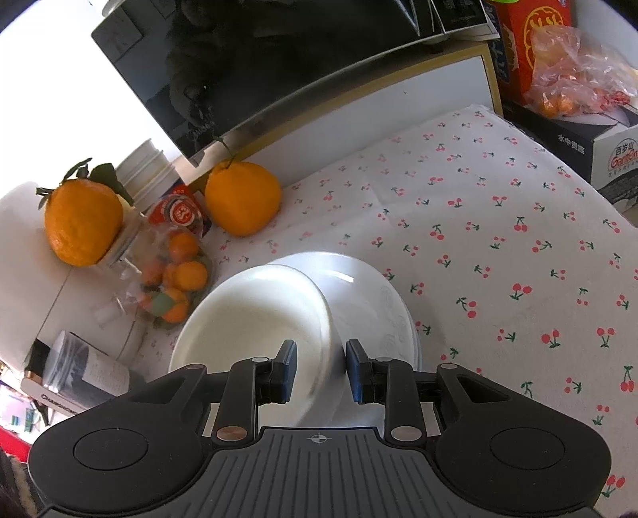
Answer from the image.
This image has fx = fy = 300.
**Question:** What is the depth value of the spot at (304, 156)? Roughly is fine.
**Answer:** 41 cm

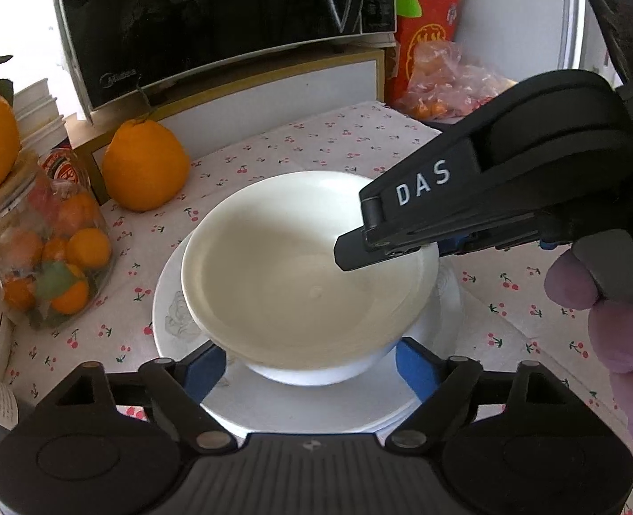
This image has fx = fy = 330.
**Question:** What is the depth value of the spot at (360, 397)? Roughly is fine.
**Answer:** 14 cm

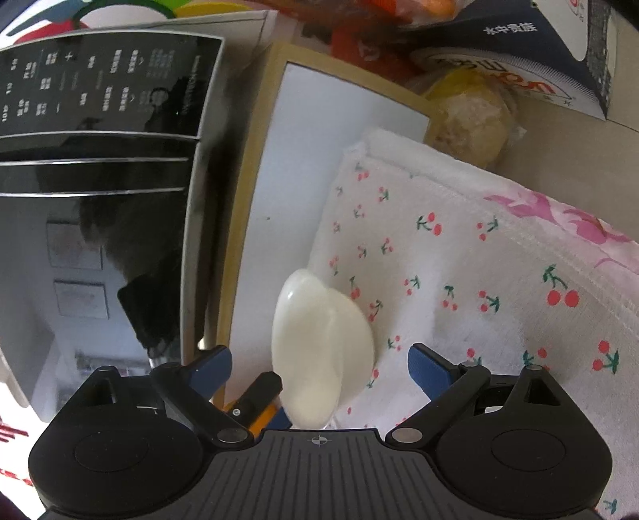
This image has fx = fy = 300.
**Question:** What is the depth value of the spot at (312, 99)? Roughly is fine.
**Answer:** 23 cm

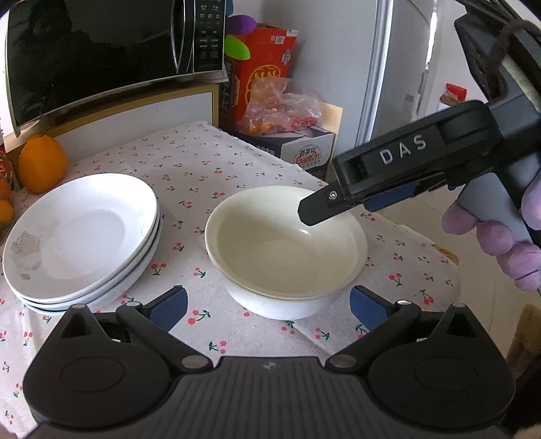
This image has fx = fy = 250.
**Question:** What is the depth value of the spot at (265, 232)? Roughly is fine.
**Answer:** 21 cm

